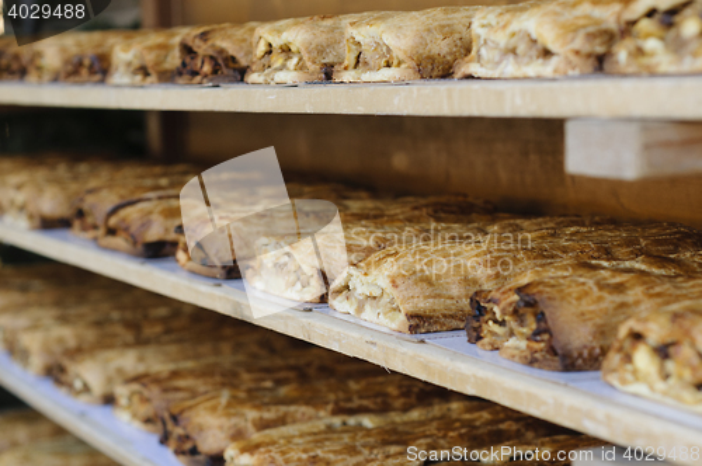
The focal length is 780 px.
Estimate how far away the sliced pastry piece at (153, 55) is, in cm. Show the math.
Opposite edges: (106, 82), (190, 27)
Physical span ≈ 32.7 cm
Span in the image = √((190 − 106)² + (82 − 27)²) = 100 px
Depth = focal length × physical span ÷ span in the image = 780 × 32.7 ÷ 100 = 255.1 cm
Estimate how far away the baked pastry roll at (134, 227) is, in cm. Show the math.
Opposite edges: (98, 235), (182, 235)
Physical span ≈ 26.0 cm
Span in the image = 182 − 98 = 84 px
Depth = focal length × physical span ÷ span in the image = 780 × 26.0 ÷ 84 = 241.4 cm
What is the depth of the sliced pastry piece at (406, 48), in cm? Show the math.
Opposite edges: (333, 79), (478, 7)
Physical span ≈ 33.9 cm
Span in the image = √((478 − 333)² + (79 − 7)²) = 162 px
Depth = focal length × physical span ÷ span in the image = 780 × 33.9 ÷ 162 = 163.2 cm
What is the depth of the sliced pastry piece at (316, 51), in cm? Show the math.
Opposite edges: (245, 80), (372, 13)
Physical span ≈ 35.1 cm
Span in the image = √((372 − 245)² + (80 − 13)²) = 144 px
Depth = focal length × physical span ÷ span in the image = 780 × 35.1 ÷ 144 = 190.1 cm
